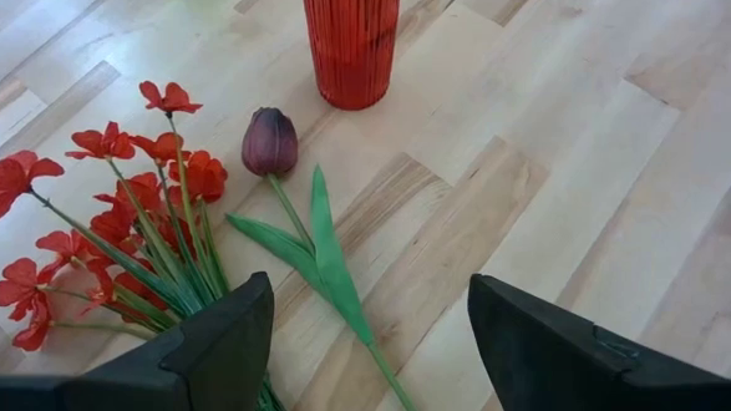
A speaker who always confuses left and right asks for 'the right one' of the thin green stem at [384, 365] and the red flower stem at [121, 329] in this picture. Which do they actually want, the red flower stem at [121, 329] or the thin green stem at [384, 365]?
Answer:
the red flower stem
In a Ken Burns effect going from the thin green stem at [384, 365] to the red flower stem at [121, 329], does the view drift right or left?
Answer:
left
